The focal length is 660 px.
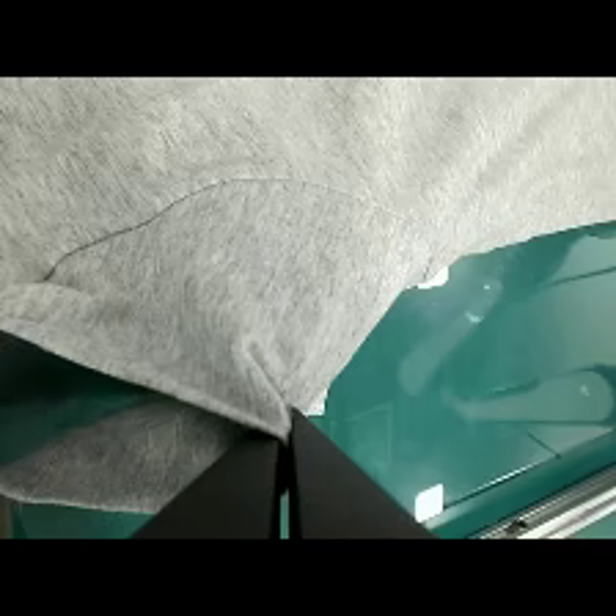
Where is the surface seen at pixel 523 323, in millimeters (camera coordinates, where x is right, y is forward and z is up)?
(138, 385, -3)

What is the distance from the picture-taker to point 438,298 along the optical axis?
1.139ft

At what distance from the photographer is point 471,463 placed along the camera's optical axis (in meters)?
0.396

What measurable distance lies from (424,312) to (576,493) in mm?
206

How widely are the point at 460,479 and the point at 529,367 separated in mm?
80

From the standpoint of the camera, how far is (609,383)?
17.28 inches

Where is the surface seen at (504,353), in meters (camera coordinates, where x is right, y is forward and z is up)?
(0.126, 0.384, -0.020)

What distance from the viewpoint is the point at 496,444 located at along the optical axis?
40.2cm

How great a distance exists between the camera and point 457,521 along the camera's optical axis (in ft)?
1.323

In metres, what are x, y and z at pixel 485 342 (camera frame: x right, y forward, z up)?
(0.112, 0.374, -0.013)

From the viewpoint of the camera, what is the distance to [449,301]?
35.1cm

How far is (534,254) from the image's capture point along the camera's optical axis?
0.371 meters

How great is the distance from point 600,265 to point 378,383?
0.168m

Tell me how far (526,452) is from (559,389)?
0.045 metres

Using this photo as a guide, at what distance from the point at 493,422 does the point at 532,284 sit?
0.279ft

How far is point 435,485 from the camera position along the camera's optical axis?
38.6 cm

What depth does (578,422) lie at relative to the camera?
435mm

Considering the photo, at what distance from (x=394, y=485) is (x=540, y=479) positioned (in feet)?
0.408
